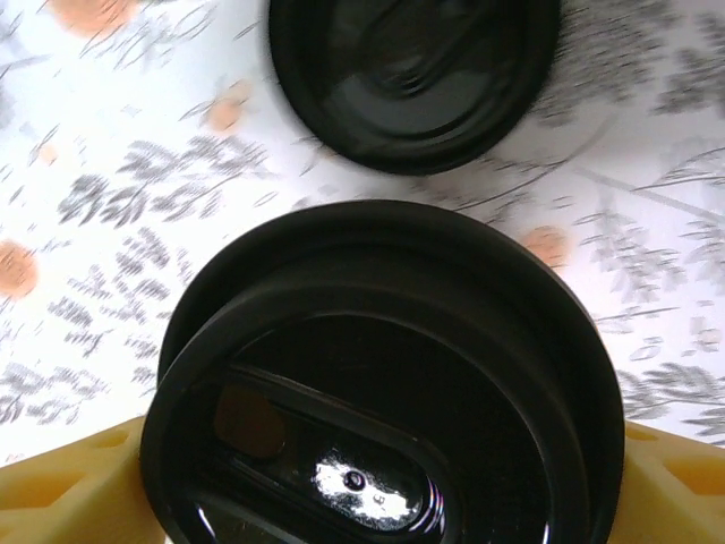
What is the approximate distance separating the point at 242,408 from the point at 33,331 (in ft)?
0.671

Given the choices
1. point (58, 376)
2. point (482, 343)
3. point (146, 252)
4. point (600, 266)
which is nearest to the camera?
point (482, 343)

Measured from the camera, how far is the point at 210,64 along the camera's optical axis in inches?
7.06

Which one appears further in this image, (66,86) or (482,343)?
(66,86)

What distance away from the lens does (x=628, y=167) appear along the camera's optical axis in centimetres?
16.2

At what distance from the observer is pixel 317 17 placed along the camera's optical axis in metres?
0.143

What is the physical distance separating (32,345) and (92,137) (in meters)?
0.116

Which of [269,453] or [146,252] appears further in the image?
[146,252]

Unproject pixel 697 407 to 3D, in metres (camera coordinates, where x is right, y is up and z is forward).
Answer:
(0.135, -0.055, 0.178)

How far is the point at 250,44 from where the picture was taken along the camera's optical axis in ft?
0.574

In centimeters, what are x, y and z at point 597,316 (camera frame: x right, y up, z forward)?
(9.3, -1.8, 17.7)

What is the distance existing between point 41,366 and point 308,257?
8.88 inches

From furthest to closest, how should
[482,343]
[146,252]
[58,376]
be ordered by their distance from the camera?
[58,376] → [146,252] → [482,343]

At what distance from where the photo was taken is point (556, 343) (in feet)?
0.254

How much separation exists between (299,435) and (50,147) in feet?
0.645

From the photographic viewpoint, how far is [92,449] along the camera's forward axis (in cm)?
7.7

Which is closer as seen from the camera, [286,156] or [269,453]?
[269,453]

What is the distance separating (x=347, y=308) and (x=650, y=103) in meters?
0.150

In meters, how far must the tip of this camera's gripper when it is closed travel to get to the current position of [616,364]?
0.134

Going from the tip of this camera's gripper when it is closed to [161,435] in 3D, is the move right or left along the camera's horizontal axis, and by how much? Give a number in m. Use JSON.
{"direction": "left", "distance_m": 0.039}

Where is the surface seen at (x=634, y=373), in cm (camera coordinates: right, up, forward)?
(11.0, -4.2, 17.9)

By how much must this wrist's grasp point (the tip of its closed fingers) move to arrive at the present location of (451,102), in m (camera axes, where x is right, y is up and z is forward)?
(0.028, 0.093, 0.055)

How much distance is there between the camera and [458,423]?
0.243ft

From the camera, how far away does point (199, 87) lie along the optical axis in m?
0.182

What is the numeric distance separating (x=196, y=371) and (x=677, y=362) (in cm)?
18.4

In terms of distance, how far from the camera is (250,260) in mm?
85

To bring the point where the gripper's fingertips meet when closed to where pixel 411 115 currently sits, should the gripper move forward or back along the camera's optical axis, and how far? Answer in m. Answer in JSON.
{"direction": "forward", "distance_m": 0.059}
